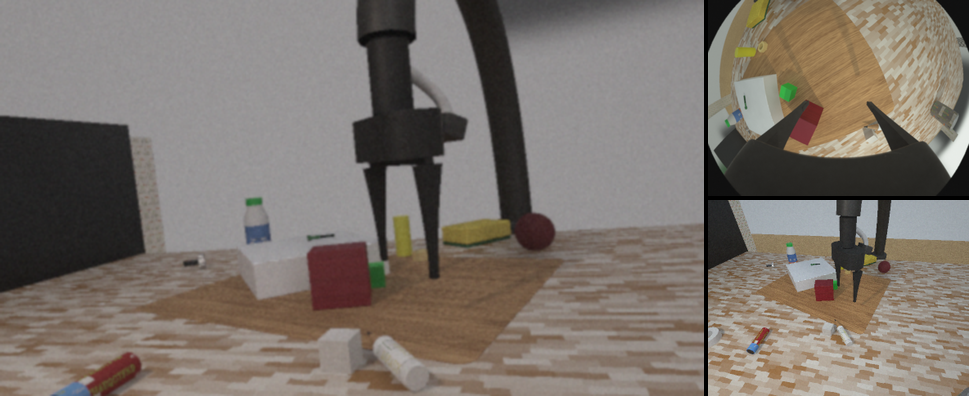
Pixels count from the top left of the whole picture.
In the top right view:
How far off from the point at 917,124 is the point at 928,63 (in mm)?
215

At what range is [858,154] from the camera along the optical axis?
254 millimetres

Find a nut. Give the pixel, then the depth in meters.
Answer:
(764, 46), 0.126 meters

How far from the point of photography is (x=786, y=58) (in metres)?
0.149

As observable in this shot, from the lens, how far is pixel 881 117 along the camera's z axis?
87 millimetres

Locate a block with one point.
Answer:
(788, 92)

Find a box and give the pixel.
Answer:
(807,124)

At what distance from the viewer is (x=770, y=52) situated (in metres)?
0.142

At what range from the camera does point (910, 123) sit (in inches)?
8.11

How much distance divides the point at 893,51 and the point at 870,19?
8.7 cm

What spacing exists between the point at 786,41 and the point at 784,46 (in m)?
0.012

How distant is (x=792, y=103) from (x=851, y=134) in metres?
0.171

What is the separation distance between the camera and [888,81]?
163 mm

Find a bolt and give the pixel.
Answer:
[745,102]

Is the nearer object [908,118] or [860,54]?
[860,54]

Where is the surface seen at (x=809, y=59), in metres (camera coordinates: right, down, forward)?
(-0.057, -0.076, 0.152)

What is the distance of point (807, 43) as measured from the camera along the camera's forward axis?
0.457 ft

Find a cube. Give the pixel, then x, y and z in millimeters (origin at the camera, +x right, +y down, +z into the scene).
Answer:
(870, 136), at (81, 96, 189)

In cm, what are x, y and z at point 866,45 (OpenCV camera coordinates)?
(5.5, -10.3, 13.9)

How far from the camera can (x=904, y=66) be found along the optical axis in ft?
0.490

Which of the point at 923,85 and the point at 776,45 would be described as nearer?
the point at 776,45

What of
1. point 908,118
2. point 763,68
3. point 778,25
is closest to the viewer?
point 778,25
